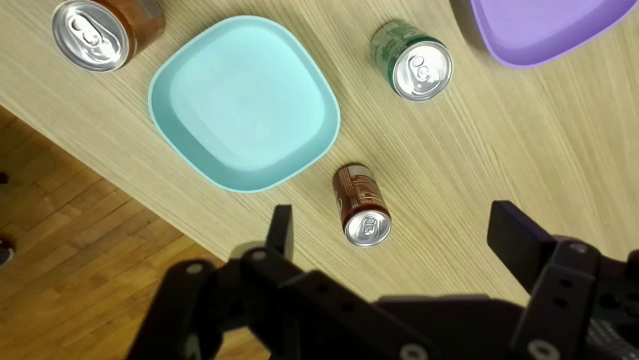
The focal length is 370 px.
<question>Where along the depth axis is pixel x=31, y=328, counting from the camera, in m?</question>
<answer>about 1.633 meters</answer>
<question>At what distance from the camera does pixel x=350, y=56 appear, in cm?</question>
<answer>about 40.5 centimeters</answer>
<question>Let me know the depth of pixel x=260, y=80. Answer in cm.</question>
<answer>about 40.6 centimeters</answer>
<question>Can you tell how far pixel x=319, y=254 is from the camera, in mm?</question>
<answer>about 559 millimeters</answer>
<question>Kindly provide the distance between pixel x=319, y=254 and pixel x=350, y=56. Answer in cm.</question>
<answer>about 29.5 centimeters</answer>
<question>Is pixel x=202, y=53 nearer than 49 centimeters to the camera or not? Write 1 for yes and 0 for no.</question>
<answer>1</answer>
